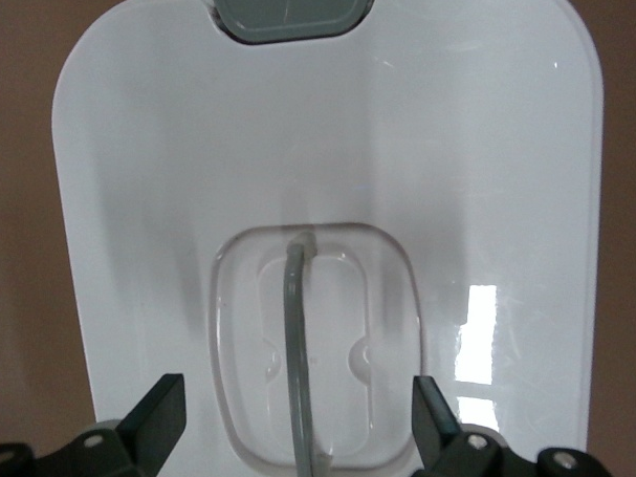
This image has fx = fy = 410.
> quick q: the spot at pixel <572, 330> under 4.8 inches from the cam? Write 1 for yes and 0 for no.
0
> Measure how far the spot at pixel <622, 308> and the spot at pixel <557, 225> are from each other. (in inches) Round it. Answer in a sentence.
It's about 2 inches.
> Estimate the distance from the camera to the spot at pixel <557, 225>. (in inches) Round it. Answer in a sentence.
It's about 6 inches away.
